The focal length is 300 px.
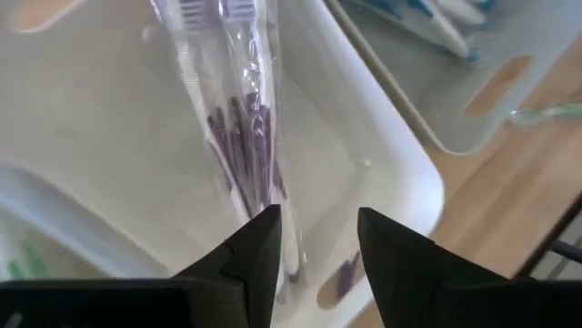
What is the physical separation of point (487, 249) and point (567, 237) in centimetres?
12.4

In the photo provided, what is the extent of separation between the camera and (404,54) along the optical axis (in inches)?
8.81

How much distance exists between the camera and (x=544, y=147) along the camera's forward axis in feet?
0.99

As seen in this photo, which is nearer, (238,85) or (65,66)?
(238,85)

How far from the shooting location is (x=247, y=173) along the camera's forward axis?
0.15 m

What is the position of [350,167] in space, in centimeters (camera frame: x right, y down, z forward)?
(4.3, 0.0, 22.3)

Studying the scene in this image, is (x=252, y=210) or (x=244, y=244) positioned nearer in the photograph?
(x=244, y=244)

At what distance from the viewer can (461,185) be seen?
0.893 feet

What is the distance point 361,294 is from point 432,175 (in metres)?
0.07

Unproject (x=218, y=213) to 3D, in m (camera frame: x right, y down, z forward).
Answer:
(-0.051, 0.032, 0.201)

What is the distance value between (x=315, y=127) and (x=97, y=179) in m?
0.14

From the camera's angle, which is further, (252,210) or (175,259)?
(175,259)

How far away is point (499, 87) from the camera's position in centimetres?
18.7

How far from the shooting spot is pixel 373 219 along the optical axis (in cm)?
9.4

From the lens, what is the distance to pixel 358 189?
0.22m

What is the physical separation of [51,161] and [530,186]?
410 mm

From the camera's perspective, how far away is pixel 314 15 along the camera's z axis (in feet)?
0.41
